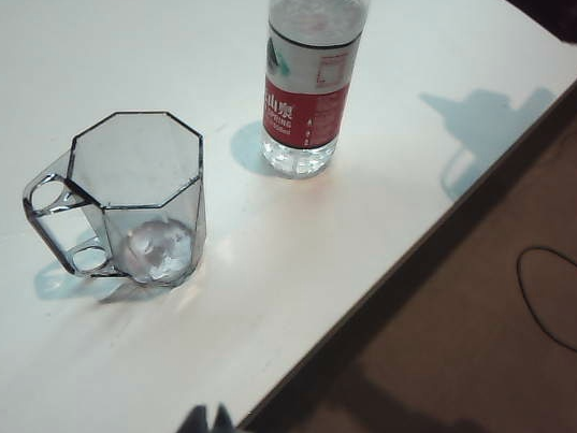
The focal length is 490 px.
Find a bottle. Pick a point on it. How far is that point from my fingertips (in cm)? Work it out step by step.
Where the fingertips would meet: at (209, 425), depth ≈ 9.5 cm
Bottle: at (318, 8), depth ≈ 30.5 cm
Forward = object depth - fingertip depth = 30.5 - 9.5 = 21.0 cm
Right of the fingertips ≈ 4.7 cm
Down from the fingertips ≈ -17.6 cm
Total distance = sqrt(forward^2 + right^2 + down^2) = sqrt(21.0^2 + 4.7^2 + (-17.6)^2) = 27.8 cm
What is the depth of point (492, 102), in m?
0.48
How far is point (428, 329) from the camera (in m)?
1.22
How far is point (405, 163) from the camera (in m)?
0.43
